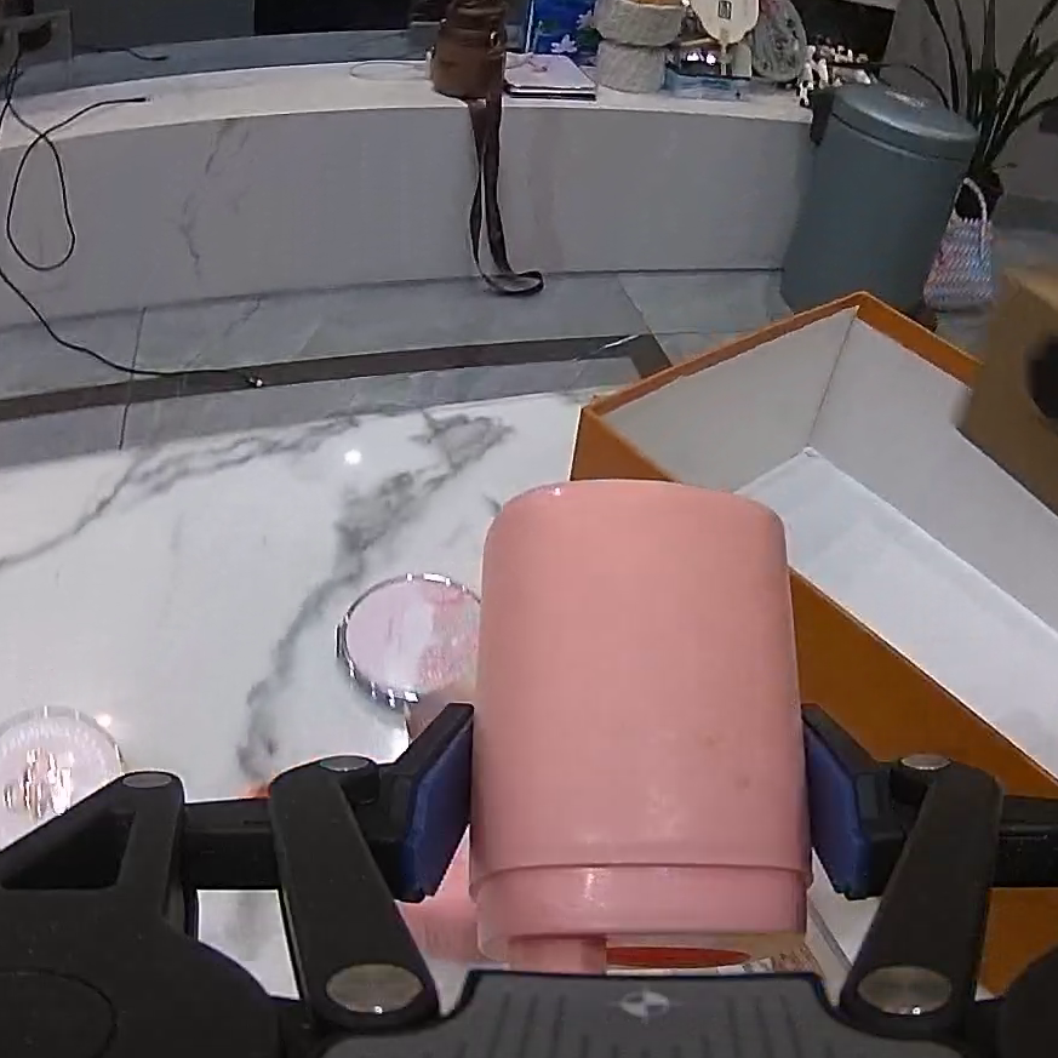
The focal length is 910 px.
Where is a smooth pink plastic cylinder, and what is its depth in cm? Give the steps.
Pixel: (640, 696)
Edges: (475, 727), (802, 727)
Size in pixels = 802 - 475 = 327 px
True size ~ 4.7 cm
Depth = focal length * true size / size in pixels = 910 * 4.7 / 327 = 13.1 cm
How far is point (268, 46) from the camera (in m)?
1.318
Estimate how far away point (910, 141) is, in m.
1.263
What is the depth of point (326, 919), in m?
0.069
